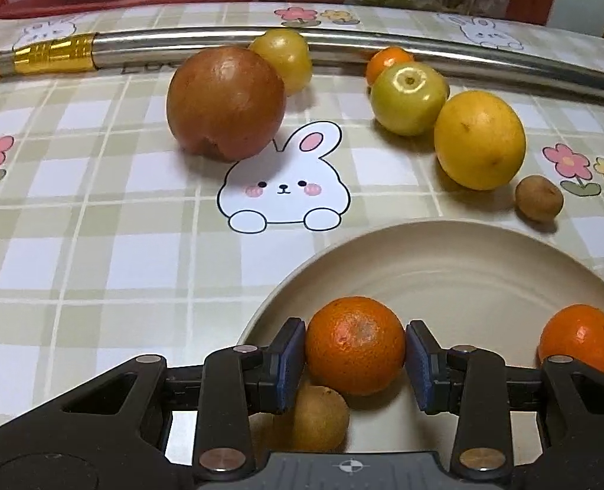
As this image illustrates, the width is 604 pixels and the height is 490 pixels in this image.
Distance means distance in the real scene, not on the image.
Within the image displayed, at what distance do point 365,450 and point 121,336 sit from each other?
0.364 feet

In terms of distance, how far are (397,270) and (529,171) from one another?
144 mm

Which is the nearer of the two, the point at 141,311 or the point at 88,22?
the point at 141,311

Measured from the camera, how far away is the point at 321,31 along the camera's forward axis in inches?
11.80

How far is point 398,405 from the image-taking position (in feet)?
0.535

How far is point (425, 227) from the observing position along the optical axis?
19.0 cm

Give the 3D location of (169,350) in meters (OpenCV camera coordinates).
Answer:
(-0.056, 0.044, 0.177)

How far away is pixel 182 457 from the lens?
14.2 centimetres

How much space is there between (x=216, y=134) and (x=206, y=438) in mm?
173

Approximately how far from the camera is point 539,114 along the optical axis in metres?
0.308

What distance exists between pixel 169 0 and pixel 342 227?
516mm

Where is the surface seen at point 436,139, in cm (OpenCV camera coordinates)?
(7.4, -5.9, 23.3)

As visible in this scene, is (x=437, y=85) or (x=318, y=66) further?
(x=318, y=66)

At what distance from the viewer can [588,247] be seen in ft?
0.737

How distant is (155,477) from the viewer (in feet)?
0.191

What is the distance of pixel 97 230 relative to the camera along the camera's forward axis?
8.32 inches

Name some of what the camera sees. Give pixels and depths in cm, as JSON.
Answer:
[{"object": "big yellow citrus", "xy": [479, 139], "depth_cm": 21.0}, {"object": "metal pipe", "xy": [361, 44], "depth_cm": 30.1}, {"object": "small brown fruit", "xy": [538, 198], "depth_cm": 21.9}, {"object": "brown round fruit", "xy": [225, 109], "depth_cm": 21.1}, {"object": "green apple", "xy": [408, 101], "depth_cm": 24.5}, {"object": "cream plate", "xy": [420, 233], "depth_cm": 19.0}]

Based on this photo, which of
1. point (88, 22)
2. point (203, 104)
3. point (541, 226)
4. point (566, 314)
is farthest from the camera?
point (88, 22)
